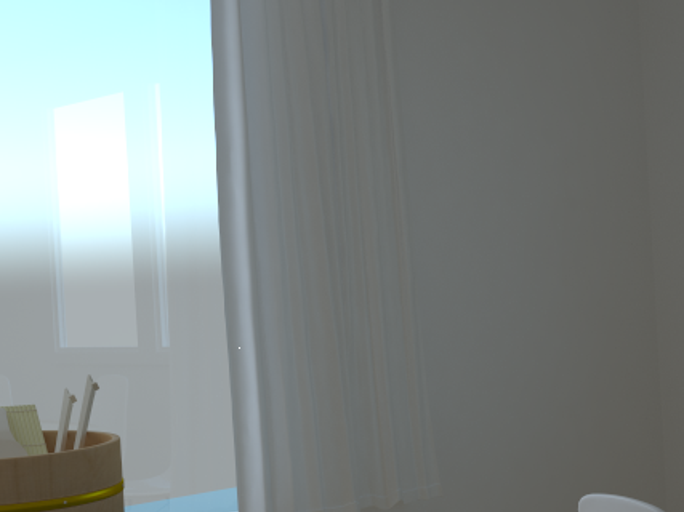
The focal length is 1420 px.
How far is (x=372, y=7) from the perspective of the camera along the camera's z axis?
4306mm

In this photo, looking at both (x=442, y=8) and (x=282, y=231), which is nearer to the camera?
(x=282, y=231)

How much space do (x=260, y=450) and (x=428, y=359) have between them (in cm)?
84

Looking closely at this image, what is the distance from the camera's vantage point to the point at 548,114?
5.00 m

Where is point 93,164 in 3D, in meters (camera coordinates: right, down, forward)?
(-0.66, -0.25, 3.72)

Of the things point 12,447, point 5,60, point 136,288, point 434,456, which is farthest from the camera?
point 434,456

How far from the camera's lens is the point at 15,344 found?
3513 millimetres

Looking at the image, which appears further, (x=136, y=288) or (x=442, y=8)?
(x=442, y=8)

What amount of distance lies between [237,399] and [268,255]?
406mm

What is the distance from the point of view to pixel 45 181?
361 cm

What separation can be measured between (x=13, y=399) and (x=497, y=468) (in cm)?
182

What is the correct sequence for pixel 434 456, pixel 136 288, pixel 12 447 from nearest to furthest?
pixel 12 447 → pixel 136 288 → pixel 434 456

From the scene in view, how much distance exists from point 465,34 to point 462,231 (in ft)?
2.11

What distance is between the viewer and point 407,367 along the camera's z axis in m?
4.32

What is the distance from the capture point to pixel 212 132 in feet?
13.2

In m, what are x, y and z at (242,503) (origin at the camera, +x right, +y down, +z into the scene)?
(-0.27, 0.67, 3.84)

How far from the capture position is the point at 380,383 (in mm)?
4185

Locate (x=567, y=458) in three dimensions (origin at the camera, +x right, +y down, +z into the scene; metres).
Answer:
(0.77, 0.70, 4.98)

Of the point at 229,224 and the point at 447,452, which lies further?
the point at 447,452

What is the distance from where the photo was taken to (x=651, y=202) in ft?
17.8

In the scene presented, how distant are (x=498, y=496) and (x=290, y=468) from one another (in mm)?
1075

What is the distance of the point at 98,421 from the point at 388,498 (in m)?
0.95

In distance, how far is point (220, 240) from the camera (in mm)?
3872
